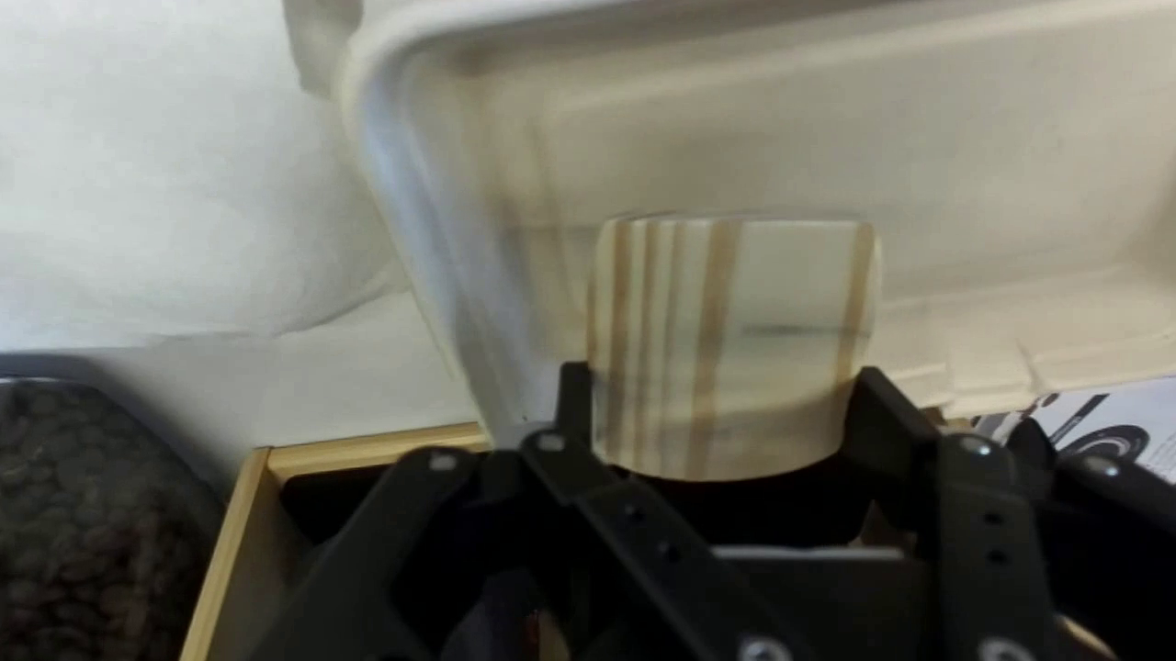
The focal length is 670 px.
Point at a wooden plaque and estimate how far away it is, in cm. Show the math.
Position in the image: (736, 322)
Edge pixels: (587, 348), (865, 348)
Size in pixels = 865 − 587 = 278 px
Physical size ≈ 6.5 cm
Distance from the camera = focal length × physical size ÷ size in pixels = 670 × 6.5 ÷ 278 = 15.7 cm
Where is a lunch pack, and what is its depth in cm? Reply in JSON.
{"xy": [918, 138], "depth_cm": 18.5}
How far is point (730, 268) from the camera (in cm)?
15.0
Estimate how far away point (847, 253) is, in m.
0.15
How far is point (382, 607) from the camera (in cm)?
8.3
